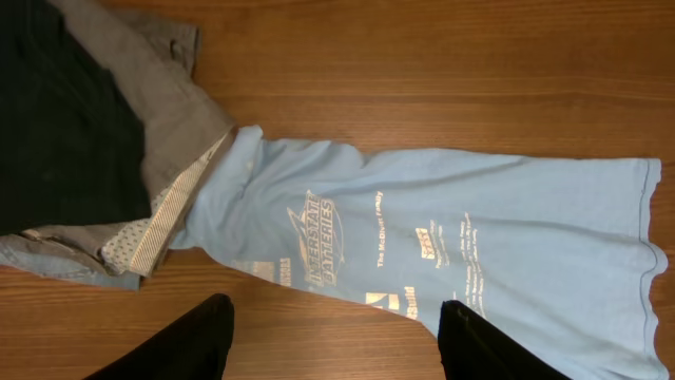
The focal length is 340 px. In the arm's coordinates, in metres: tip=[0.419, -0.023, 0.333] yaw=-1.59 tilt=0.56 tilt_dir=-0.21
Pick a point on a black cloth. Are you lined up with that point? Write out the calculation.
Black cloth: pixel (71, 127)
Where the gripper would land: (305, 243)
Gap right in the image ≈ -0.218 m
Gap up in the image ≈ 0.109 m
Image right, in the arm's axes = (cos(yaw), sin(yaw)) = (cos(-1.59), sin(-1.59)) = (-0.019, -1.000)
Image up, in the arm's axes = (-sin(yaw), cos(yaw)) = (1.000, -0.019)
Move = gap right × image right + gap up × image up = -0.218 × (-0.019, -1.000) + 0.109 × (1.000, -0.019) = (0.113, 0.216) m
Goal = tip + move = (0.419, -0.023) + (0.113, 0.216) = (0.532, 0.193) m
Length of the move = √(0.113² + 0.216²) = 0.244 m
Lined up (within 0.02 m)? 0.244 ≥ 0.02, so no
